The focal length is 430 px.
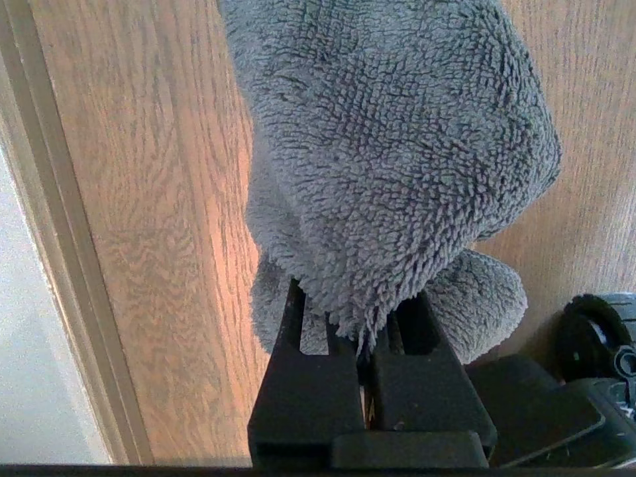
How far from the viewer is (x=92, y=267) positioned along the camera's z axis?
51.9 cm

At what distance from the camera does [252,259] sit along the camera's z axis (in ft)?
1.734

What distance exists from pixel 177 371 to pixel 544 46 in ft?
1.944

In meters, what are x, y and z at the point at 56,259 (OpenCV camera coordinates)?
(-0.281, 0.023, 0.458)

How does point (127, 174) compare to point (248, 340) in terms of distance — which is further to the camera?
point (248, 340)

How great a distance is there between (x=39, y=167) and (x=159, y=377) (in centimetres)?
33.3

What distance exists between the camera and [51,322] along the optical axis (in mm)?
459

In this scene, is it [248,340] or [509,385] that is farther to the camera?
[248,340]

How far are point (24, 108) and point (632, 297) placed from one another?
0.657 meters

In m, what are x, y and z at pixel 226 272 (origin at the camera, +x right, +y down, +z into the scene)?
(-0.114, 0.043, 0.538)

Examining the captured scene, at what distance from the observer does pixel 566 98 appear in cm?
44.5

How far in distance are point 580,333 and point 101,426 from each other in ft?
1.939

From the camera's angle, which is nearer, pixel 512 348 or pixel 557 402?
pixel 557 402

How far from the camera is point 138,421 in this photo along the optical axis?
62.3 centimetres

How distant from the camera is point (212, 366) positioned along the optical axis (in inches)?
23.61

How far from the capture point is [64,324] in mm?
481

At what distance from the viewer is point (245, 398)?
0.622m
